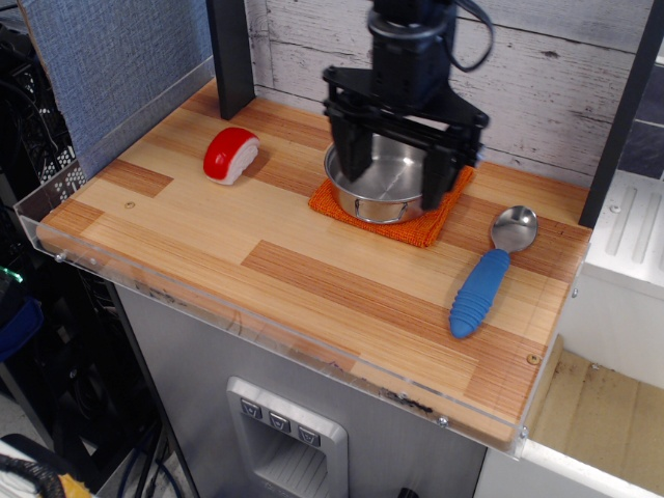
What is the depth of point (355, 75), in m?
0.368
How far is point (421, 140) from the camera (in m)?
0.357
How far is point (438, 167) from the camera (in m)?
0.350
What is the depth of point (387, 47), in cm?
32.4
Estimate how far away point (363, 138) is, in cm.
39.1
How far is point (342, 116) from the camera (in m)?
0.368
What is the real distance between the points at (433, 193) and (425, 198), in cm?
0.8
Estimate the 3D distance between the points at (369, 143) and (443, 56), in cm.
7.8
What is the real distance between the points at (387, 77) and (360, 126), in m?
0.047
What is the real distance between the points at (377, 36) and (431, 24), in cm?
2.7
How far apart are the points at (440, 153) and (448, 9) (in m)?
0.074
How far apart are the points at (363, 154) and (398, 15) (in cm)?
10.7
